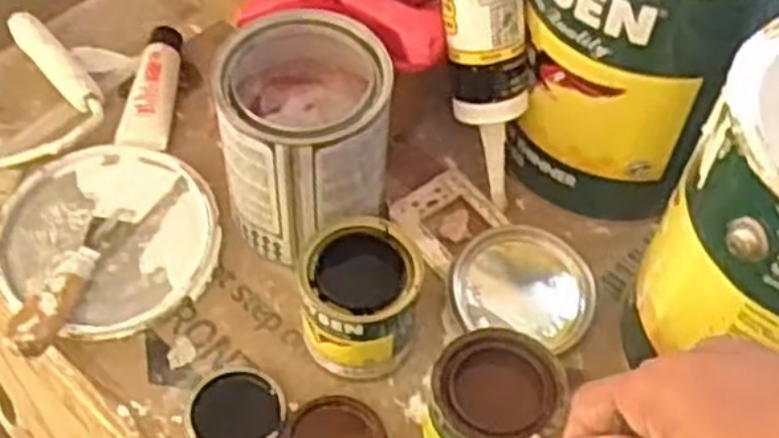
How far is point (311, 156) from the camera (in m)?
0.553
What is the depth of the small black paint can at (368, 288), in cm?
57.9
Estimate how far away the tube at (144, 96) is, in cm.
69.6
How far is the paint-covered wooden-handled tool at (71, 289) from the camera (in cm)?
61.1
